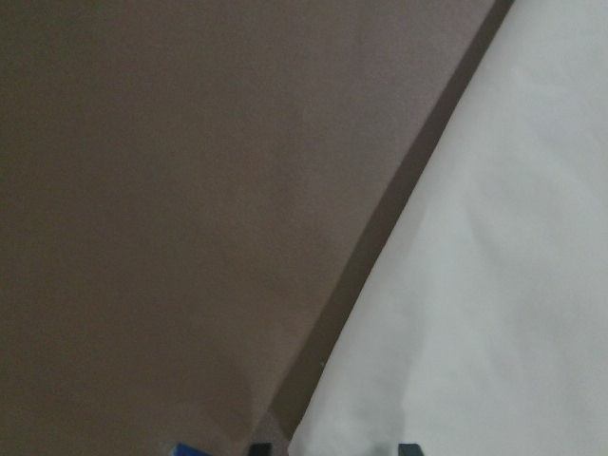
Tell me if point (430, 26) is nearer to the camera than 0.08 m. Return a boolean. Answer: false
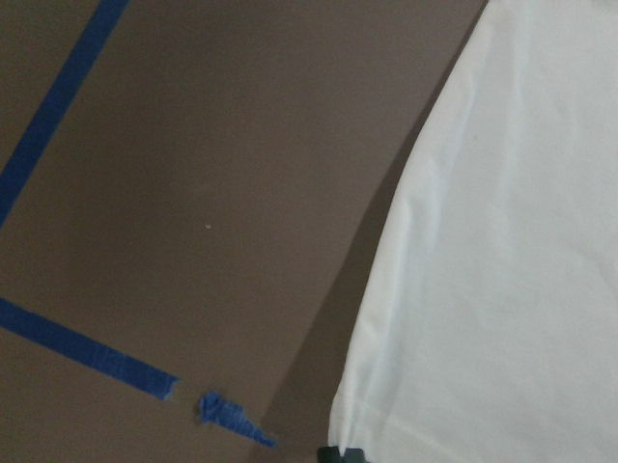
Tell me if point (143, 435) is nearer to the camera than 0.08 m. Return a boolean. Answer: false
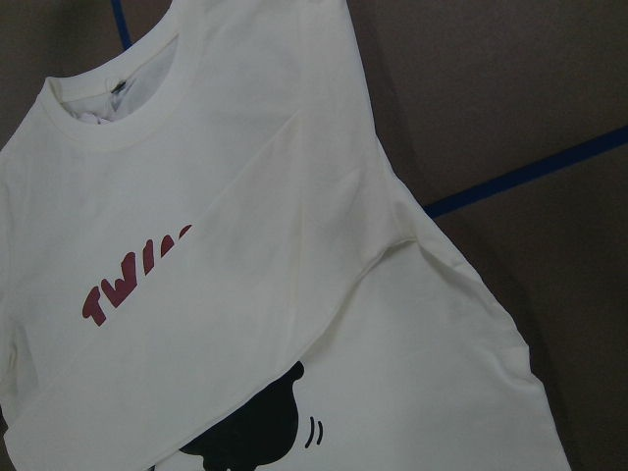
Tell me if point (225, 274) is nearer to the camera than 0.69 m. Return a boolean. Answer: true
